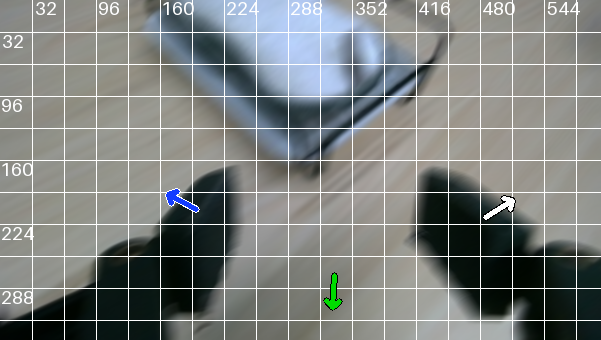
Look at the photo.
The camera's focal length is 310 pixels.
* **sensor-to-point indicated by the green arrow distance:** 16.4 cm
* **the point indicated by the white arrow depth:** 20.9 cm
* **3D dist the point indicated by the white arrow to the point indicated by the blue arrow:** 22.7 cm
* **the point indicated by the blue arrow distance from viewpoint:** 18.9 cm
